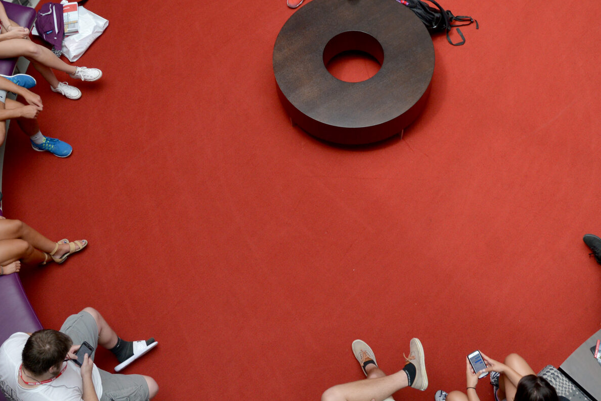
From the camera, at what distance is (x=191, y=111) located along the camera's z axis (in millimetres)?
6411

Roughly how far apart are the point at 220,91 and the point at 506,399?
3413 mm

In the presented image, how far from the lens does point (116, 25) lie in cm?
680

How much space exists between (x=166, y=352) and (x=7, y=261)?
135 cm

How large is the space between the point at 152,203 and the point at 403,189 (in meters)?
2.08

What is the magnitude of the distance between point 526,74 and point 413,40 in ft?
3.62

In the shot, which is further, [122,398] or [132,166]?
[132,166]

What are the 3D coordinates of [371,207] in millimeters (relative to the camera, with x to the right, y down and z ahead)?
(567, 42, 5982)

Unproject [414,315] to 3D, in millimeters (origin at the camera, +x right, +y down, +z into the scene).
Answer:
(849, 849, 5623)

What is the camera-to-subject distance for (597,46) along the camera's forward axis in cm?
647

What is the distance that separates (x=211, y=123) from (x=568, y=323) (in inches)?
129

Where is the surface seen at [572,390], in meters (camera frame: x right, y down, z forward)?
(1.77, 1.22, 4.96)

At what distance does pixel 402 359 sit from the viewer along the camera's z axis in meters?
5.49

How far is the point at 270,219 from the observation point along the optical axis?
19.6ft

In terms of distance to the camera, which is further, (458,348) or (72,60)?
(72,60)

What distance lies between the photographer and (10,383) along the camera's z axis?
15.0 ft

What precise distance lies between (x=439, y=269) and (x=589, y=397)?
1370 mm

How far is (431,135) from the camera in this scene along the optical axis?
6.21 m

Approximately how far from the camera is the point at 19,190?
20.2ft

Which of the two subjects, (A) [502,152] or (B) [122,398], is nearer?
(B) [122,398]

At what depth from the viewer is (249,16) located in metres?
6.80
